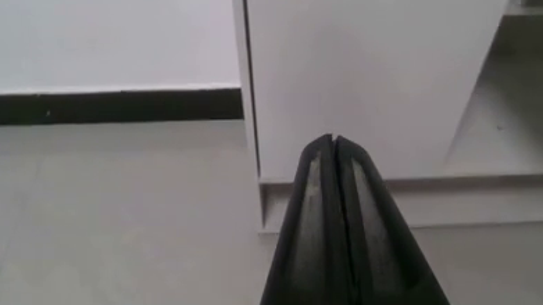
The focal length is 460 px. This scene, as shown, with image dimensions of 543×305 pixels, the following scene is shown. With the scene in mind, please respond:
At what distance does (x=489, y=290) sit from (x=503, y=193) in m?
0.172

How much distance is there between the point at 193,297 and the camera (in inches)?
24.83

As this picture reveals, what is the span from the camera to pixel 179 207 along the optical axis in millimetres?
725

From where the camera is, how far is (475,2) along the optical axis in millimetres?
408

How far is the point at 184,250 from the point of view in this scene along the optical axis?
2.221 feet

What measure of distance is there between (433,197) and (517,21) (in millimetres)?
305

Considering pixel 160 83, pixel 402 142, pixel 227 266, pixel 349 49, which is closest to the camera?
pixel 349 49

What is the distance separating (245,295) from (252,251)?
0.226 ft

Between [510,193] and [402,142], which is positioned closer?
[402,142]

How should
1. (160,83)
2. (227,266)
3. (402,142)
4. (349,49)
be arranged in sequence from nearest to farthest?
(349,49) < (402,142) < (227,266) < (160,83)

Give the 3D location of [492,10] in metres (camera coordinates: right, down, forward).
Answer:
(0.205, -0.132, 0.414)

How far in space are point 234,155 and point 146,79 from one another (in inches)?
7.70

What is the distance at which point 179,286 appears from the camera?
64.2 centimetres

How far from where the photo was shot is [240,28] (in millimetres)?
423

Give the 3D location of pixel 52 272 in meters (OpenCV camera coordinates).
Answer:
(-0.316, 0.173, 0.657)

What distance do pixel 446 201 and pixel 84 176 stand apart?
59.6 cm

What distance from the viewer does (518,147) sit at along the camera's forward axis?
0.603m

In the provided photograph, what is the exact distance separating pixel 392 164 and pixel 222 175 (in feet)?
0.989

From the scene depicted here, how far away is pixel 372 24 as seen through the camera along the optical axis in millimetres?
428

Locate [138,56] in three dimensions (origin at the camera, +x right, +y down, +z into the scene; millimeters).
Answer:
(-216, -155, 751)

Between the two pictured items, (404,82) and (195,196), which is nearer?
(404,82)

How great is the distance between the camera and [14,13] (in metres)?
0.696
